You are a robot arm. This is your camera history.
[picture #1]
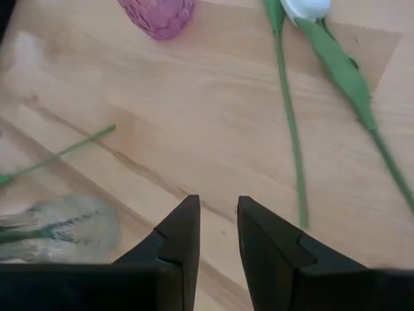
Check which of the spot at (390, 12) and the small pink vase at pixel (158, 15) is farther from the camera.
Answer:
The small pink vase at pixel (158, 15) sits farther back.
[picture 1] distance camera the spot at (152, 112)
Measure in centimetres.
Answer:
Approximately 30.9cm.
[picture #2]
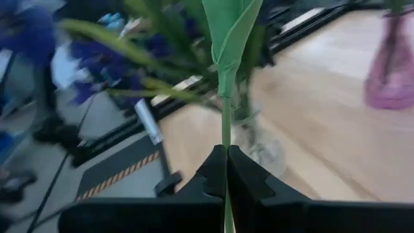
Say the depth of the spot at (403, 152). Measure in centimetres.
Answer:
I'd estimate 28.2cm.
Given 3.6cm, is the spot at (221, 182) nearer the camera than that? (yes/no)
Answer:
no
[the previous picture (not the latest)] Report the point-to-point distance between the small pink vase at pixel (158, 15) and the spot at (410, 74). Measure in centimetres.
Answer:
Somewhere around 22.6cm.
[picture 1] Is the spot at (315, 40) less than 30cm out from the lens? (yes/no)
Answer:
yes
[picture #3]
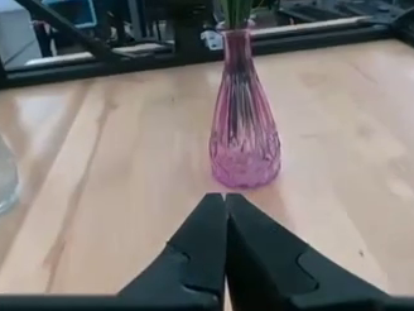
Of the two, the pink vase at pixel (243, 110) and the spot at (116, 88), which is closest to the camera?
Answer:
The pink vase at pixel (243, 110) is closer.
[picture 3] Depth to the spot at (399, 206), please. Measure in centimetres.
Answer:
It's about 34.1cm away.
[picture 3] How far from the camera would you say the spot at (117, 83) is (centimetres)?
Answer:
About 67.7cm from the camera.
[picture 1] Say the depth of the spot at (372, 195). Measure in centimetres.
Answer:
Maybe 21.2cm.
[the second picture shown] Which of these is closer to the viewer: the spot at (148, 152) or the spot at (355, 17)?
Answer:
the spot at (148, 152)
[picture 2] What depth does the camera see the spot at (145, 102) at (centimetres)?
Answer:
Somewhere near 58.9cm.
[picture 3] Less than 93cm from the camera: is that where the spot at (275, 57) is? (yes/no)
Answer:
yes
